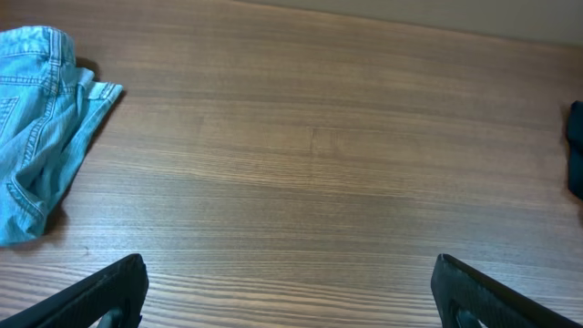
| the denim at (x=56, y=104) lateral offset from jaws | 31 centimetres left |
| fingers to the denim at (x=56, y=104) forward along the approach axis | 31 centimetres |
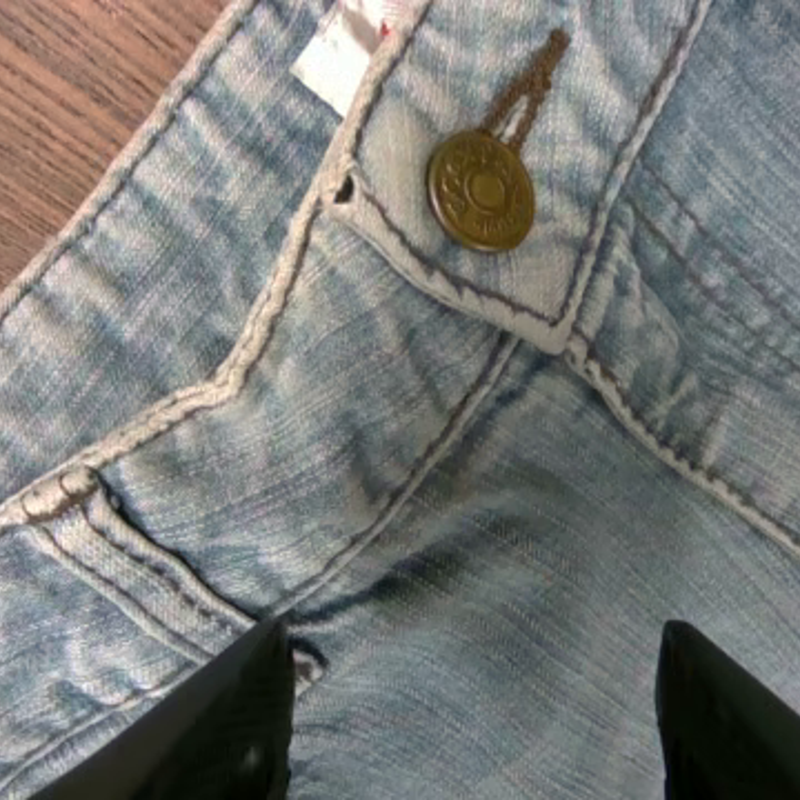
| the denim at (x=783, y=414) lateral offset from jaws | 7 centimetres right |
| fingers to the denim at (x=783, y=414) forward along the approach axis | 7 centimetres |
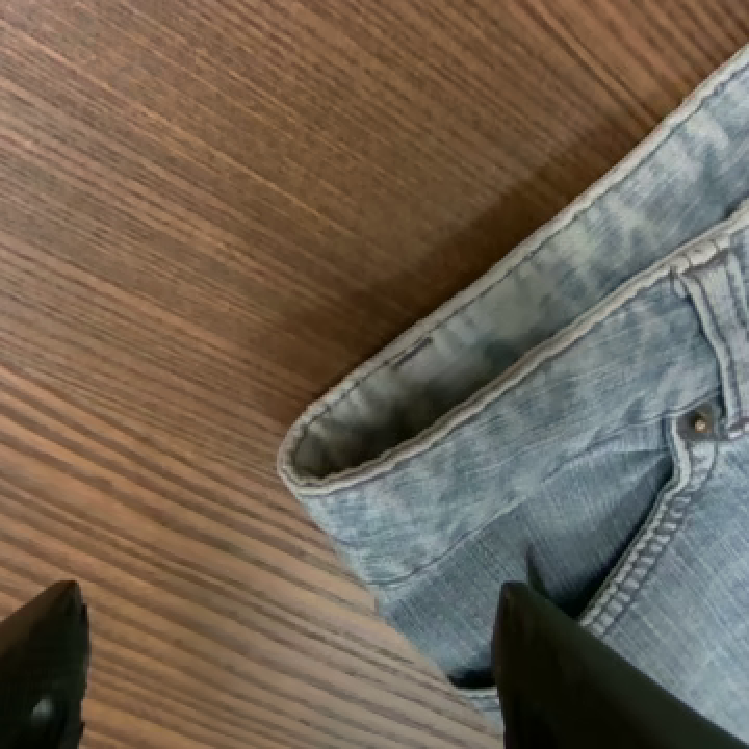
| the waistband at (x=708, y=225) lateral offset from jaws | 10 centimetres right |
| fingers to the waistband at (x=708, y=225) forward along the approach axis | 9 centimetres |
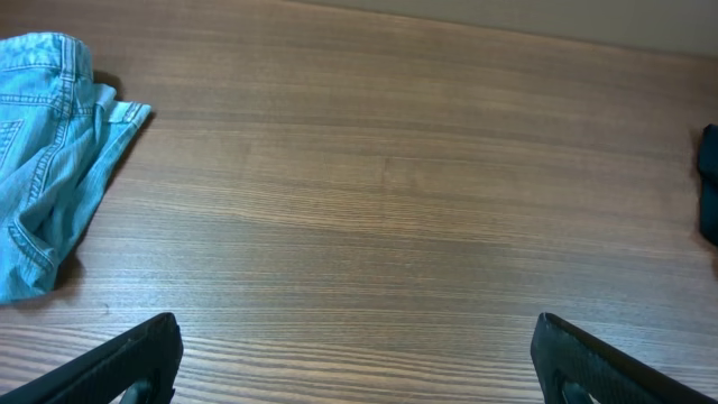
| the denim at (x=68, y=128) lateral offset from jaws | 31 centimetres left |
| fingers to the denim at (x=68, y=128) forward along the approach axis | 31 centimetres |
